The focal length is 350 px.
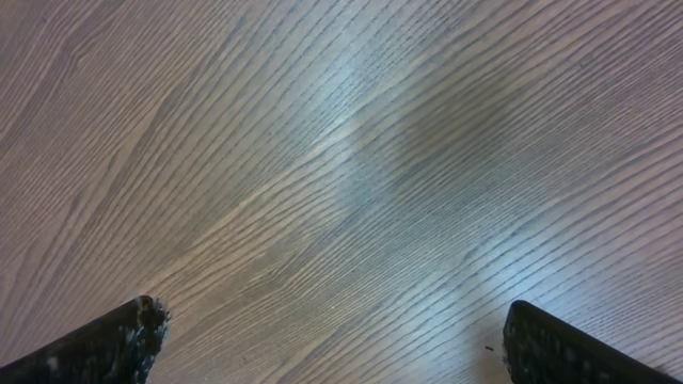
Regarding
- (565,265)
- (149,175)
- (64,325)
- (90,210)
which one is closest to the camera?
(565,265)

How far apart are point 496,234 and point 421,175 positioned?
86mm

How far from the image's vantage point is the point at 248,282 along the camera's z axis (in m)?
0.365

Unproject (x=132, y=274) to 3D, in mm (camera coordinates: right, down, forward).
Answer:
(-232, 95, 388)

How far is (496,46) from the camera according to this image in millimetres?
265

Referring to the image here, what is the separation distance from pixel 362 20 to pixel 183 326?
0.374 meters

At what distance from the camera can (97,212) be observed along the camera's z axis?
373 millimetres

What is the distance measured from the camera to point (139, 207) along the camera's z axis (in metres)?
0.361

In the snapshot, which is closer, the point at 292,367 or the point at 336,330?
the point at 336,330

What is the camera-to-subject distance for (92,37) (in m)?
0.318

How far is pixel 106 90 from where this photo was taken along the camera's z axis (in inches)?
13.02

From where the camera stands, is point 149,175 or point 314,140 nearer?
point 314,140

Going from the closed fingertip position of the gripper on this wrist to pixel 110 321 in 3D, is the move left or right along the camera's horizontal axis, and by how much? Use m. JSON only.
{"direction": "left", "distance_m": 0.051}

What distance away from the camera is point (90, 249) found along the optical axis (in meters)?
0.388

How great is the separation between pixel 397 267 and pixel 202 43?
0.270 metres

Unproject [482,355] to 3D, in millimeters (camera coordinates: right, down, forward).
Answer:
(144, 165, 343)

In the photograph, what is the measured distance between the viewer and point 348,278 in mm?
343

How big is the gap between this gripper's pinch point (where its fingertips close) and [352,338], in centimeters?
29.4

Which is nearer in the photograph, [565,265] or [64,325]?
[565,265]

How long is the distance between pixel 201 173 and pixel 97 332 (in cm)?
28.3

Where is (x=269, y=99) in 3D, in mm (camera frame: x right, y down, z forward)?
(-61, -80, 306)

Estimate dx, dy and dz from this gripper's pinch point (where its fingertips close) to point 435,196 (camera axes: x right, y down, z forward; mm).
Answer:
(86, -29, 211)

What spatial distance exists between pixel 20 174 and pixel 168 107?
20.3cm

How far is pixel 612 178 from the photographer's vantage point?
27.7 centimetres

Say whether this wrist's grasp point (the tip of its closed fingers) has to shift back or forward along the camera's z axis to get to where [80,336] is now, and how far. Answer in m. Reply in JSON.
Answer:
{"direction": "back", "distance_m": 0.025}

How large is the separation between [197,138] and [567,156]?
32.3 cm

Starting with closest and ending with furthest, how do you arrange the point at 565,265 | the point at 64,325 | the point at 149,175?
the point at 565,265
the point at 149,175
the point at 64,325
